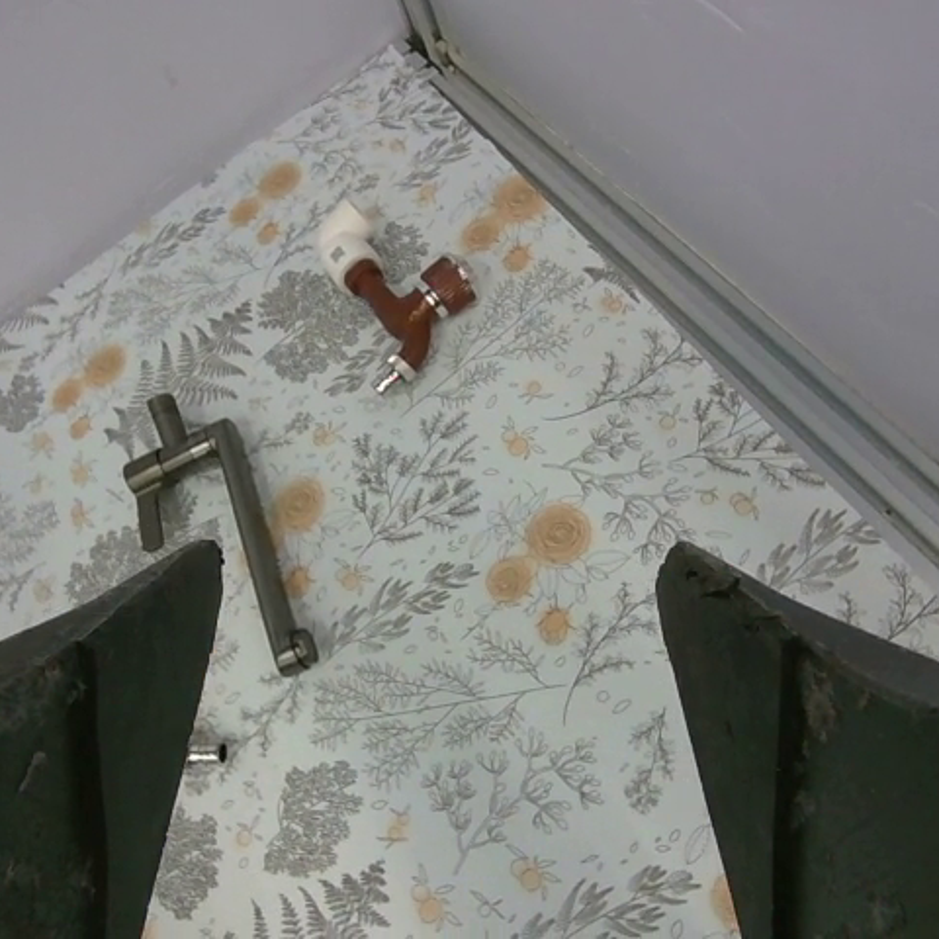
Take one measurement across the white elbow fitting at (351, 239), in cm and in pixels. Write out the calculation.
Real size: about 4.6 cm
Opposite edges: (322, 262), (372, 224)
Size in pixels = sqrt((372 - 322)^2 + (262 - 224)^2) = 63 px
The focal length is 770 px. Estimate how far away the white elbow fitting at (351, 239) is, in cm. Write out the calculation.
Depth = focal length * real size / size in pixels = 770 * 4.6 / 63 = 56.2 cm
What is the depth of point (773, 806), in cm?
9.9
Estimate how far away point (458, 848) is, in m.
0.417
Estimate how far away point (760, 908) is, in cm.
10.5
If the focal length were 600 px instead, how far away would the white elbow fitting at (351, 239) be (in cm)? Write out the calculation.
Depth = focal length * real size / size in pixels = 600 * 4.6 / 63 = 43.8 cm
